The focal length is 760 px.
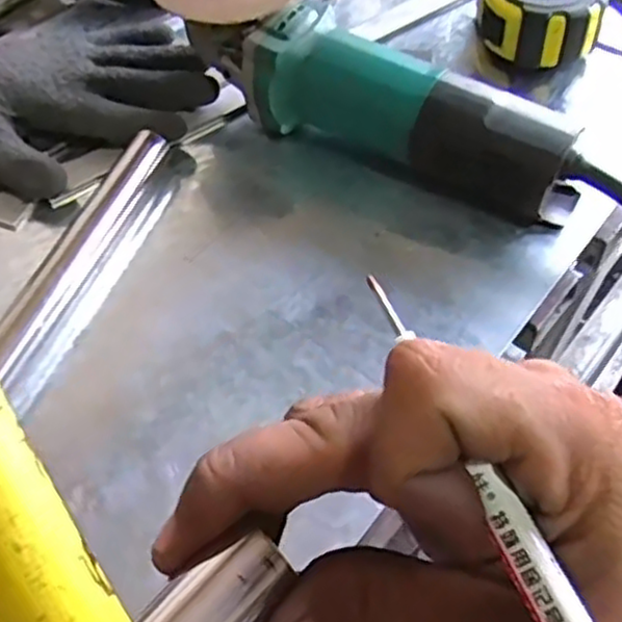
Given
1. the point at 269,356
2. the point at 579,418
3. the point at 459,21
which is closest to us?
the point at 579,418

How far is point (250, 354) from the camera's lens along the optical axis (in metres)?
0.39

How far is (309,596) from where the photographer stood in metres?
0.19

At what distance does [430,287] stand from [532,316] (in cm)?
5.8

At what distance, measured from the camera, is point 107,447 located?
0.37m

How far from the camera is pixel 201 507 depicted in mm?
184

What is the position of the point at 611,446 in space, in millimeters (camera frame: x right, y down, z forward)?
(70, 32, 174)

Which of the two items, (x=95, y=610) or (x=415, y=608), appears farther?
(x=415, y=608)

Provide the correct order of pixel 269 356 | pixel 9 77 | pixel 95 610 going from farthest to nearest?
pixel 9 77 → pixel 269 356 → pixel 95 610

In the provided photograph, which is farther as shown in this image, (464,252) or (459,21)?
(459,21)

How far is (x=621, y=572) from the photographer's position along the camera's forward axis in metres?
0.18

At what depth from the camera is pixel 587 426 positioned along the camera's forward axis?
0.17 m

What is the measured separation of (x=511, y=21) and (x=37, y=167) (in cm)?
31.3

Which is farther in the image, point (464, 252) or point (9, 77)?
point (9, 77)

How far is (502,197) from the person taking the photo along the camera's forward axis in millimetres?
426

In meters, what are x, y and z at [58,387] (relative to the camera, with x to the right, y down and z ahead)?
(-0.128, 0.039, 0.392)

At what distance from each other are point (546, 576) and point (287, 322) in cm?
25.2

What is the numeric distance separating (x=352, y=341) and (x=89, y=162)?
21.7 centimetres

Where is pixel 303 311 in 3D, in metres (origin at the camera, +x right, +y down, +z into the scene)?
(-0.004, 0.000, 0.412)

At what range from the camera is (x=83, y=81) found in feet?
1.62

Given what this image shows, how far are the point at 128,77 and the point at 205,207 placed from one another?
0.11 metres

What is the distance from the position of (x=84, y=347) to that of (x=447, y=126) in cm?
23.1

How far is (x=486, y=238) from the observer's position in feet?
1.44
